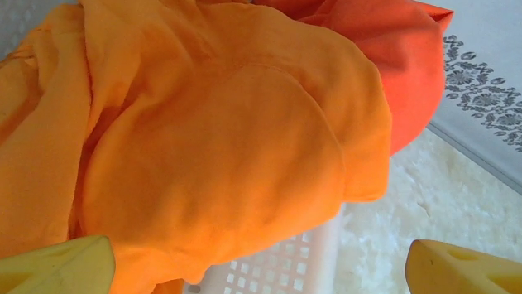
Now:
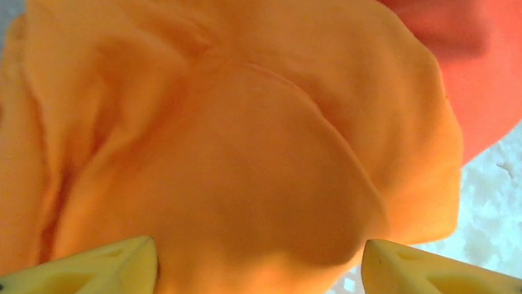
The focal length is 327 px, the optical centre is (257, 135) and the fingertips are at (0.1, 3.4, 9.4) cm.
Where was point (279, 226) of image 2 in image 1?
[270, 163]
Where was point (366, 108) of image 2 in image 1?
[334, 91]
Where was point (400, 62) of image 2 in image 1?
[356, 67]
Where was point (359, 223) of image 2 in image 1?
[326, 164]
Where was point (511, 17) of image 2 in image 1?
[421, 52]
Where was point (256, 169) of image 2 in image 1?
[255, 125]
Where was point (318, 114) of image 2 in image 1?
[303, 90]
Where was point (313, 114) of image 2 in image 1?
[300, 90]
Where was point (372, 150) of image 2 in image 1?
[337, 117]
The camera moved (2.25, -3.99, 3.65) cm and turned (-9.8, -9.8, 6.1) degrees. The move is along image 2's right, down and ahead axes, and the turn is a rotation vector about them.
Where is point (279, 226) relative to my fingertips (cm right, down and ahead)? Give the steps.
In image 1: (270, 163)
Lens distortion: small
Corrected for the turn = (270, 163) rotated by (9.8, 9.8, -6.1) degrees = (327, 102)
Parallax in y = 102 - 226 = -124 px
Pixels from centre = 102 - 135 = -33 px
Depth = (focal length * move down - pixels from centre * move ahead) / parallax = (327 * (-3.99) - (-33) * 3.65) / (-124) = (-1304.73 - (-120.45)) / (-124) = -1184.28 / (-124) = 9.6 cm
Right of the camera = (x - centre x) * depth / focal length = (279 - 257) * 9.6 / 327 = 0.6 cm
Down from the camera = (y - centre y) * depth / focal length = (226 - 135) * 9.6 / 327 = 2.7 cm
Offset = (right, down, depth) - fingertips = (0.6, 2.7, 9.6) - (0.1, 3.4, 9.4) = (0.5, -0.7, 0.2) cm
Between the fingers? yes
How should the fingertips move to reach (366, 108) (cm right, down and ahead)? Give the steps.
In image 1: (334, 91)
Lens distortion: small
Corrected for the turn = (334, 91) rotated by (9.8, 9.8, -6.1) degrees = (392, 16)
Parallax in y = 16 - 108 = -92 px
Pixels from centre = 16 - 135 = -119 px
Depth = (focal length * move down - pixels from centre * move ahead) / parallax = (327 * (-3.99) - (-119) * 3.65) / (-92) = (-1304.73 - (-434.35)) / (-92) = -870.38 / (-92) = 9.5 cm
Right of the camera = (x - centre x) * depth / focal length = (366 - 257) * 9.5 / 327 = 3.2 cm
Down from the camera = (y - centre y) * depth / focal length = (108 - 135) * 9.5 / 327 = -0.8 cm
Offset = (right, down, depth) - fingertips = (3.2, -0.8, 9.5) - (0.1, 3.4, 9.4) = (3.1, -4.2, 0.1) cm
Between the fingers? no
